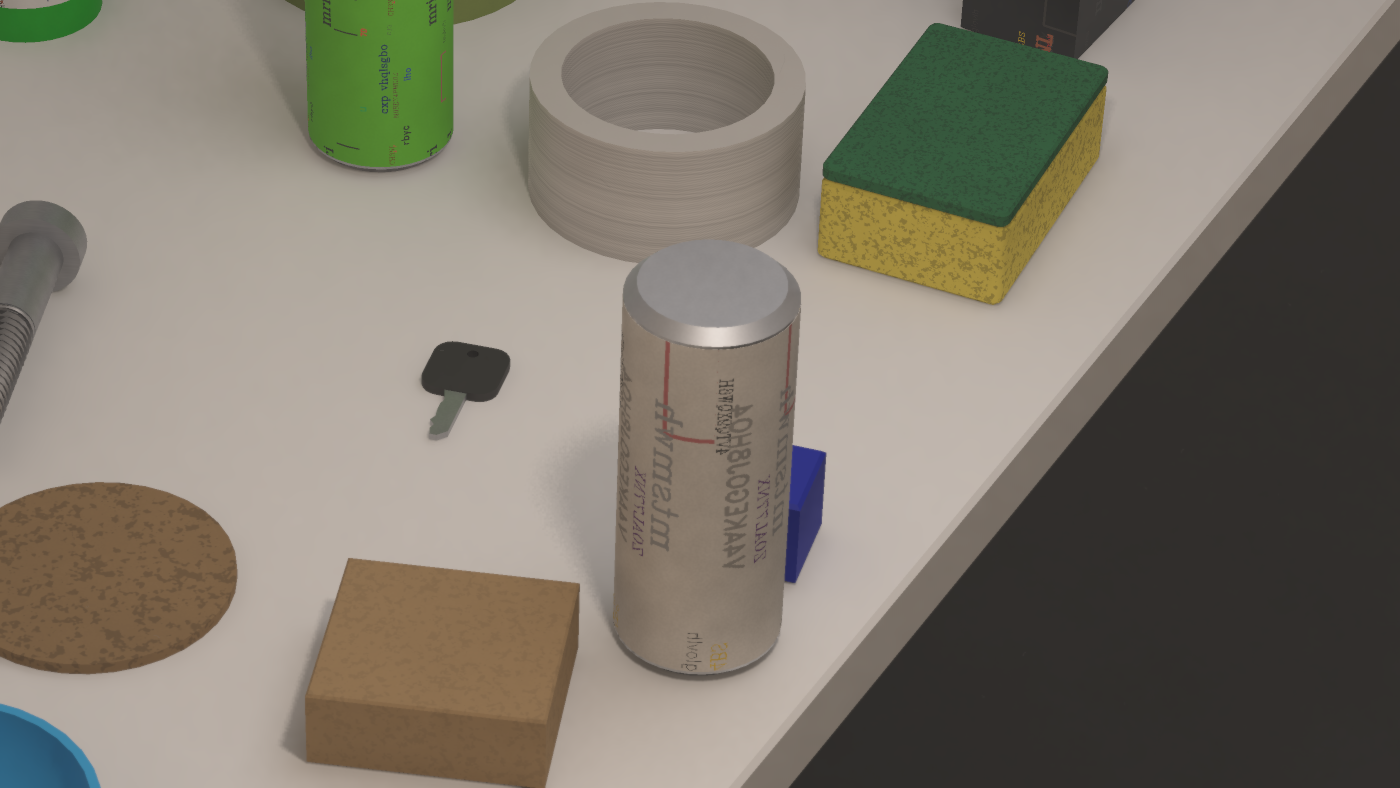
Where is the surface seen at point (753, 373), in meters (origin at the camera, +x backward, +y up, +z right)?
(-1.232, 0.006, 0.016)

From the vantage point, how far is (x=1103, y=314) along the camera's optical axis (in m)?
1.47

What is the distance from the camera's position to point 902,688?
2.73m

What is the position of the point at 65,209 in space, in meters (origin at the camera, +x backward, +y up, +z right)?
(-1.445, 0.064, -0.219)

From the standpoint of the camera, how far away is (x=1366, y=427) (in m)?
2.97

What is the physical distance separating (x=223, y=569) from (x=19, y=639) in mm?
70

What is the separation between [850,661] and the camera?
1320 mm

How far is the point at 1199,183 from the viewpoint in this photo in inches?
60.36

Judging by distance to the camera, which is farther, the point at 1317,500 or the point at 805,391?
the point at 1317,500

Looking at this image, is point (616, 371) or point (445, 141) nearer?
point (616, 371)

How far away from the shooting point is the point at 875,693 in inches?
107.13

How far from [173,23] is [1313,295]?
163.7cm

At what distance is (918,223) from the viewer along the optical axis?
4.786 feet

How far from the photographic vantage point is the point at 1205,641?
2775 millimetres

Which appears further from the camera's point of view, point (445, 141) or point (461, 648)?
point (445, 141)

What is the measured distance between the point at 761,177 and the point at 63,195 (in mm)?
251

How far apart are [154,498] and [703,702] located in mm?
199

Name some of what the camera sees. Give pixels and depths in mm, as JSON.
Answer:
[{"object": "can", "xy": [704, 455], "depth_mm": 1247}, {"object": "box", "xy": [443, 673], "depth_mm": 1259}]
